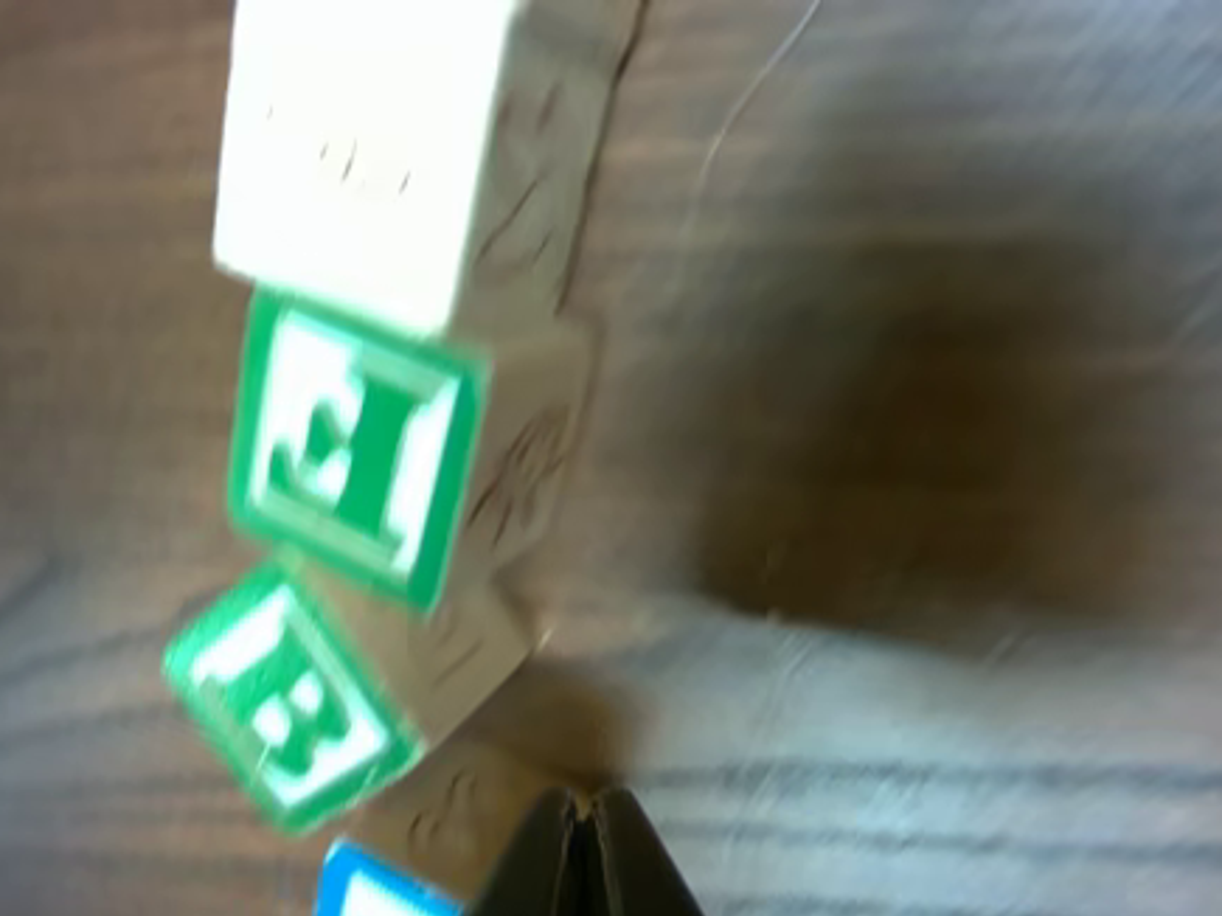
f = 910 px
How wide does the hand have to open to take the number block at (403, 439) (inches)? That'd be about 1.1 inches.
